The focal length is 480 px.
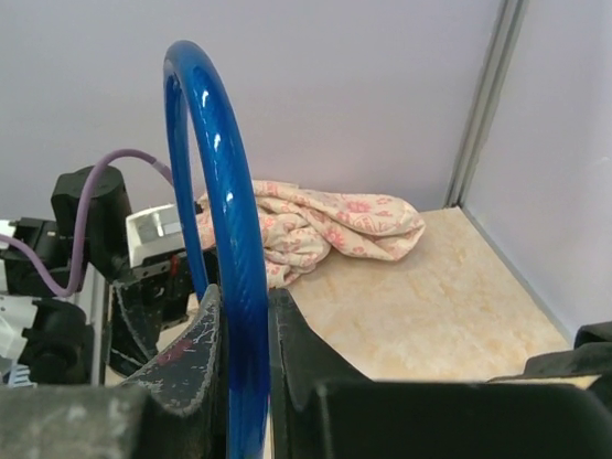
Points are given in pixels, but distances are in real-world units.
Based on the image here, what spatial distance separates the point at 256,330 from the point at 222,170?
0.042 m

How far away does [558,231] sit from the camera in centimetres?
80.4

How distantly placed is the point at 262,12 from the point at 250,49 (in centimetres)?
5.7

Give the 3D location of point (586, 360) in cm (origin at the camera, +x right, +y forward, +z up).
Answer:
(31.0, 55.0, -14.6)

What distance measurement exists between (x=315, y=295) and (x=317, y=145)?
27.8 cm

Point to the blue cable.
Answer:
[228,216]

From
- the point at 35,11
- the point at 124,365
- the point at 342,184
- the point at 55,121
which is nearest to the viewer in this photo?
the point at 124,365

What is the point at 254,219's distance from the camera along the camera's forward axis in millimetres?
122

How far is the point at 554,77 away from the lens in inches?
30.26

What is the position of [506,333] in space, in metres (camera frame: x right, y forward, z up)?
(0.316, 0.776, -0.165)

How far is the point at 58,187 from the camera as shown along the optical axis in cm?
44.1

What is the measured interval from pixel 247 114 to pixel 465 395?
2.671 ft

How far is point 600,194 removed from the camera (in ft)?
2.358

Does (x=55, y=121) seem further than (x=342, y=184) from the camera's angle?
No

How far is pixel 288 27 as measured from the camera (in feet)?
2.424

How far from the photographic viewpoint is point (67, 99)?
0.713 meters

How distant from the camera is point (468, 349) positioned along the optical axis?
2.459 feet

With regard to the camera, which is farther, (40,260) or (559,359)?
(559,359)
